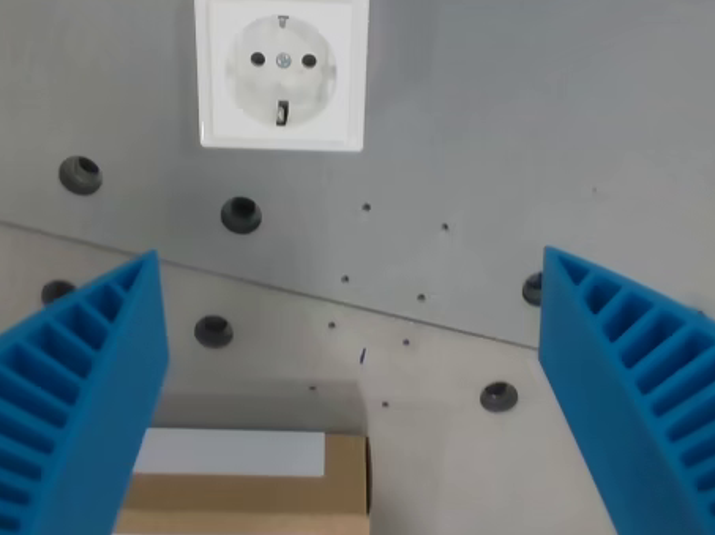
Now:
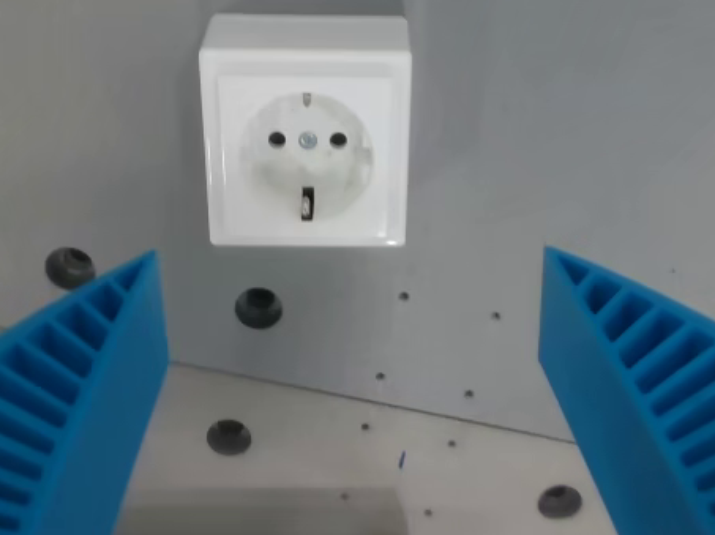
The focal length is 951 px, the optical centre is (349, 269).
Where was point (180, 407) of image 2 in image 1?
[172, 303]
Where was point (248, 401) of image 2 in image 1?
[231, 299]
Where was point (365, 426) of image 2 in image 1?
[331, 325]
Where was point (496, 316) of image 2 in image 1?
[444, 227]
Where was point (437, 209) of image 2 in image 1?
[395, 130]
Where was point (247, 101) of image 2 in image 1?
[232, 21]
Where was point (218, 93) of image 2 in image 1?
[209, 14]
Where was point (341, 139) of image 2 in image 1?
[311, 60]
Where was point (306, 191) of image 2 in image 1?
[282, 103]
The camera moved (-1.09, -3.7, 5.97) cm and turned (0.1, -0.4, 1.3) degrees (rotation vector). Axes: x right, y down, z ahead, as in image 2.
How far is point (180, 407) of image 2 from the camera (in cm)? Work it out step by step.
Same point in image 1: (172, 303)
Lens distortion: small
Without the rotation = (172, 303) rotated by (-0.1, 0.4, -1.3) degrees = (180, 309)
Disparity in y = 309 - 407 = -98 px
Pixels from centre = 309 - 269 = 40 px
Depth = (focal length × move down - pixels from centre × move ahead) / disparity = (951 × (-3.7) - 40 × 5.97) / (-98) = (-3518.7 - 238.8) / (-98) = -3757.5 / (-98) = 38.3 cm
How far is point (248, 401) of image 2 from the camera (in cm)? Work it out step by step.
Same point in image 1: (231, 299)
Lens distortion: small
Without the rotation = (231, 299) rotated by (-0.1, 0.4, -1.3) degrees = (238, 303)
Disparity in y = 303 - 401 = -98 px
Pixels from centre = 303 - 269 = 34 px
Depth = (focal length × move down - pixels from centre × move ahead) / disparity = (951 × (-3.7) - 34 × 5.97) / (-98) = (-3518.7 - 202.98) / (-98) = -3721.68 / (-98) = 38.0 cm
